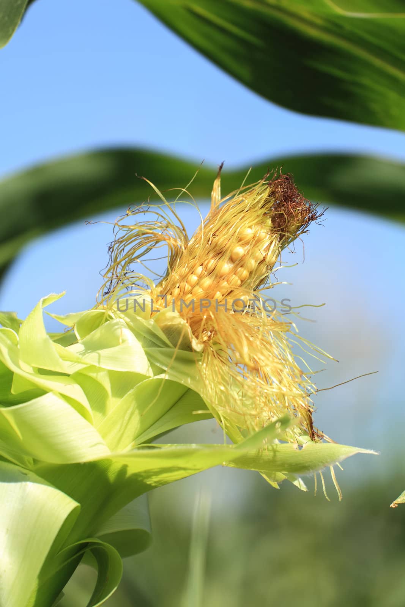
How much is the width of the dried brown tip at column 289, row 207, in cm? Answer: Somewhere near 1.9 cm.
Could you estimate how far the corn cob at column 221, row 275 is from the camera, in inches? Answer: Roughly 11.7 in.
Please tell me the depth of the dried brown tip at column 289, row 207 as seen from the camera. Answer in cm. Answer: It's about 30.5 cm away.
